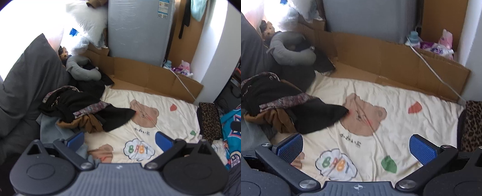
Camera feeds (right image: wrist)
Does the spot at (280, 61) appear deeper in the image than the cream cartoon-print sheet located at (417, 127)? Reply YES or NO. YES
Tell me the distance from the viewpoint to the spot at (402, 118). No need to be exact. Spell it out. seven hundred nineteen millimetres
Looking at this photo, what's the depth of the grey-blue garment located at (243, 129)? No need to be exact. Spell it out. six hundred eighteen millimetres
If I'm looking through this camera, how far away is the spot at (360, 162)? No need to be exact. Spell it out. five hundred ninety-seven millimetres
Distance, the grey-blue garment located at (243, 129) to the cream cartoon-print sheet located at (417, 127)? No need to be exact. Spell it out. seven hundred seventy-eight millimetres
